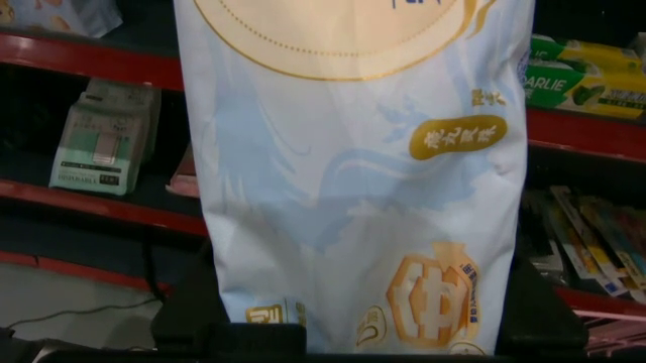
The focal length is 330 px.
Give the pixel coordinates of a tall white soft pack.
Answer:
[352, 172]

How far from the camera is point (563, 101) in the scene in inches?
14.10

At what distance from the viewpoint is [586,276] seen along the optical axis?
65.2cm

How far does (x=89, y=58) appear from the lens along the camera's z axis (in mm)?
410

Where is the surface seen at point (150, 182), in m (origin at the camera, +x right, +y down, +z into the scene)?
(-0.412, 0.001, 0.789)

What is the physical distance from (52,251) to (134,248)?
0.282 metres

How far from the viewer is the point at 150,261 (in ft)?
3.443

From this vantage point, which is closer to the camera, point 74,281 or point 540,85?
point 540,85

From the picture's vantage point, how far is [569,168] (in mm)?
743

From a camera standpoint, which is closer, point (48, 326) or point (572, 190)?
point (572, 190)

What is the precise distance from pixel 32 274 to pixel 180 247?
22.15 inches

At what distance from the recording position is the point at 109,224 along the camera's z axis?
44.00 inches

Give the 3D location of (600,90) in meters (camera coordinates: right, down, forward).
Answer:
(0.293, -0.097, 0.347)

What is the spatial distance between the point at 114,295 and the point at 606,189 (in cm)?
143.9

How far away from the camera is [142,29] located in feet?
1.434

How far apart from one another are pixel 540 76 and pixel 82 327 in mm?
1361

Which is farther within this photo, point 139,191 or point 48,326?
point 48,326

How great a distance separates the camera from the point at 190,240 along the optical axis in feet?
3.573
